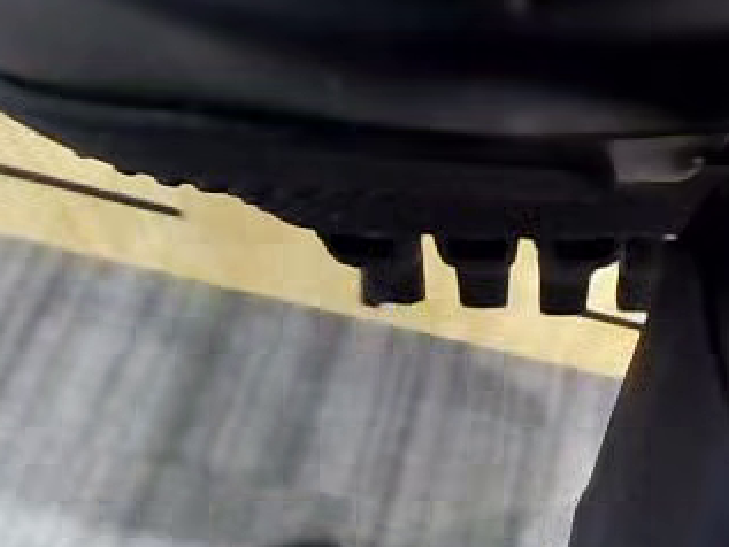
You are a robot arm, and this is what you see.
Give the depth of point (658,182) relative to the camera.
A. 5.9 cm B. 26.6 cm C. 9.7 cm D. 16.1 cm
A
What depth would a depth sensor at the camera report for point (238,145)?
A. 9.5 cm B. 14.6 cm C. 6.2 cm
C
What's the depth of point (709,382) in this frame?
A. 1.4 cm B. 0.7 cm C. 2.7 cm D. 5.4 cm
D
